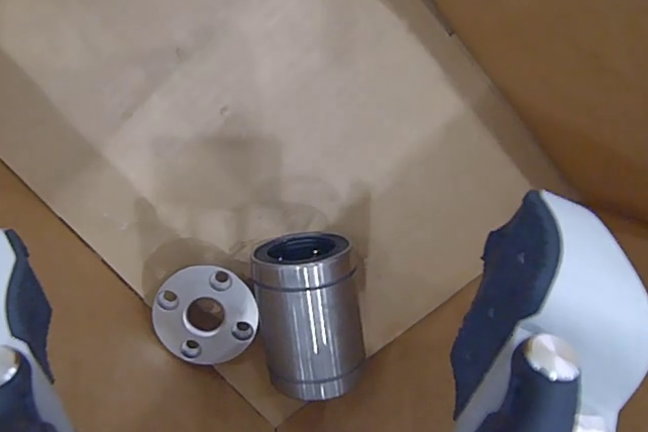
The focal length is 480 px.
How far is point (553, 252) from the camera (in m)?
0.084
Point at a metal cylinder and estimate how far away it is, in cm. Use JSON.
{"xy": [307, 288], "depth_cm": 21.8}
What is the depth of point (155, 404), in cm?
21.9
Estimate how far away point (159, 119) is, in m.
0.251
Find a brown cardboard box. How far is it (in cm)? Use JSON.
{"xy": [190, 62], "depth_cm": 24.5}
